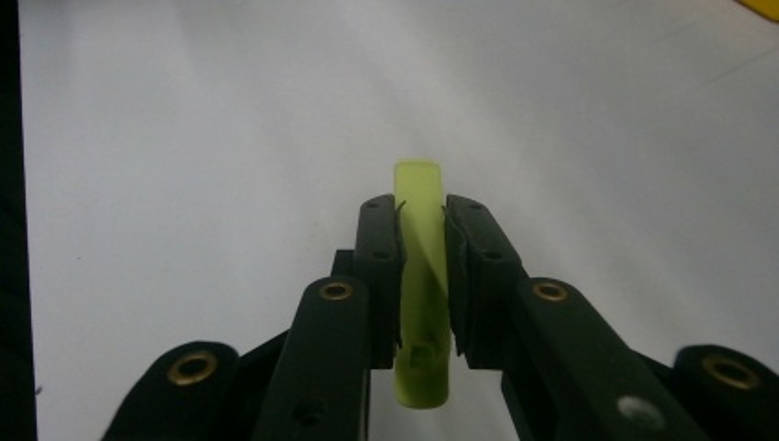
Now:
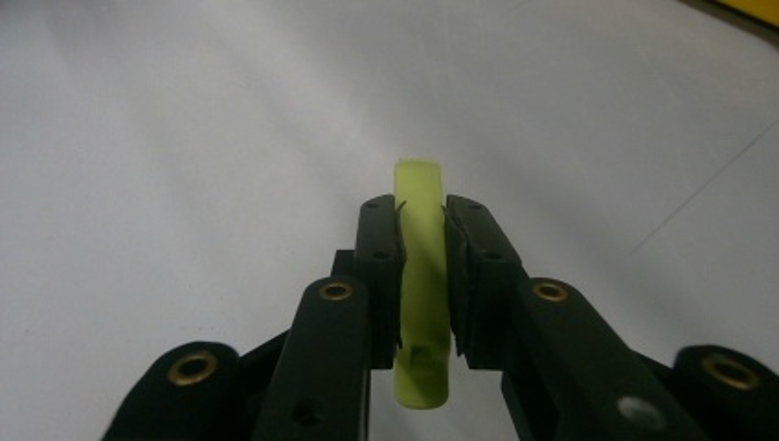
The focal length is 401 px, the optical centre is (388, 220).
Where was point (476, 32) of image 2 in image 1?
[669, 102]
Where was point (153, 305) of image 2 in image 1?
hidden
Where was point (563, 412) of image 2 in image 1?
on the gripper
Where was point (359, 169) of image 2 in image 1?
[530, 255]
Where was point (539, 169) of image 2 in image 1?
[760, 300]
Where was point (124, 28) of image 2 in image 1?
[258, 28]
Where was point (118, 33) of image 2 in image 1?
[251, 33]
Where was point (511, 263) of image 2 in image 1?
on the gripper
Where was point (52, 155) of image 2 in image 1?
[173, 166]
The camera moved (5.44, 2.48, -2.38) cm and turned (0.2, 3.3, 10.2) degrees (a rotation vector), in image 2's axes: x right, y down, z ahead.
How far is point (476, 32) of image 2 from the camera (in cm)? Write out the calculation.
Match in image 1: (669, 102)
Lens distortion: small
Without the rotation = (669, 102) rotated by (-0.2, -3.3, -10.2) degrees = (612, 64)
Parallax in x = 612 − 476 = 136 px
Pixels from centre = 612 − 388 = 224 px
Depth = (focal length × move right − pixels from centre × move ahead) ÷ parallax = (401 × 5.44 − 224 × (-2.38)) ÷ 136 = (2181.44 − (-533.12)) ÷ 136 = 2714.56 ÷ 136 = 20.0 cm
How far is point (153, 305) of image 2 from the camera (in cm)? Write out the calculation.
Match in image 1: hidden, so can't triangulate
Depth by eye ≈ 14.2 cm
